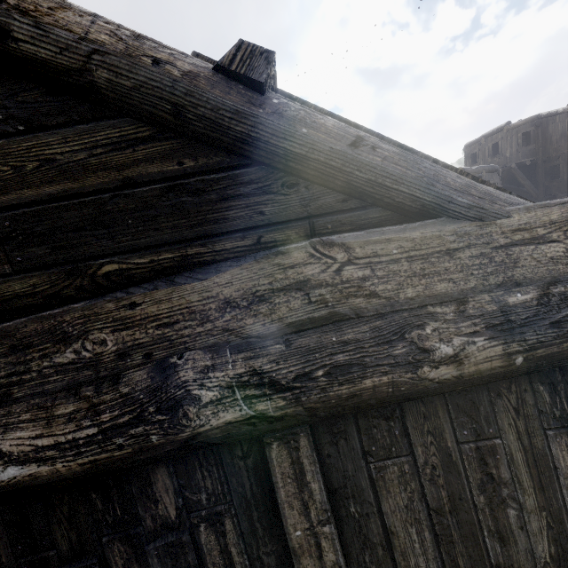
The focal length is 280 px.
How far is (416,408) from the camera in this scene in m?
1.48

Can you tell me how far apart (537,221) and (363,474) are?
1.58 m

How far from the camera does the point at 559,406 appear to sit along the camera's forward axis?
1491 millimetres

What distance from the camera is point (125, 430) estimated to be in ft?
4.15

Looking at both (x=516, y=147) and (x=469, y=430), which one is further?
(x=516, y=147)

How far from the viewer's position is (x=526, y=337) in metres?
1.35

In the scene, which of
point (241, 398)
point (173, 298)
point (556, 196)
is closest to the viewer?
point (241, 398)

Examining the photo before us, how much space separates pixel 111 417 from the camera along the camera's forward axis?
1271 millimetres

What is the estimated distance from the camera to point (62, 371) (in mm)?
1376

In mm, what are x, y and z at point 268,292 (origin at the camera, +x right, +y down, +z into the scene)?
(-75, 41, 1373)

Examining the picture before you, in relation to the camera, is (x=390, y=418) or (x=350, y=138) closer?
(x=350, y=138)

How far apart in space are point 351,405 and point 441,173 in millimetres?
1226

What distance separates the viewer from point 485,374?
4.48ft

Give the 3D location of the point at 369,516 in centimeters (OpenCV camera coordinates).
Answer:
(44, 120, 147)

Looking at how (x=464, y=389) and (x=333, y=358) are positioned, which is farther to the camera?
(x=464, y=389)

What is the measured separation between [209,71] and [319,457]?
74.7 inches

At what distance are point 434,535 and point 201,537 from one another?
1.19 meters

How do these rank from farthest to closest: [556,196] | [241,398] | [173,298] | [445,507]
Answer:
[556,196], [445,507], [173,298], [241,398]

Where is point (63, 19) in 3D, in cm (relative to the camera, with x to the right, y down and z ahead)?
(-87, -104, 112)

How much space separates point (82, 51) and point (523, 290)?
7.33ft

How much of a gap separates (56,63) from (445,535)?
2.82 m

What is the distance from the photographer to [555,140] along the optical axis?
19.6 metres

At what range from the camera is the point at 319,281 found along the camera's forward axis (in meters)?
1.39
